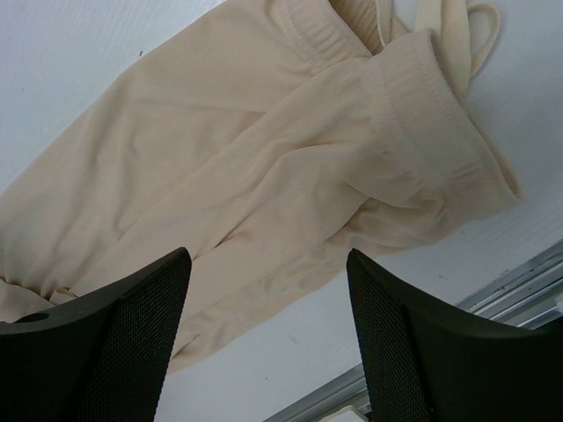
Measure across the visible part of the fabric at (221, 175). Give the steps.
True size ~ 22.3 cm
Endpoints: (159, 48), (285, 305)
Apparent size = sqrt((285 - 159)**2 + (305 - 48)**2) = 286 px
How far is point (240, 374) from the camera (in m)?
0.362
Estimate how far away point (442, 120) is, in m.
0.179
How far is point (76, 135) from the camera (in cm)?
28.2
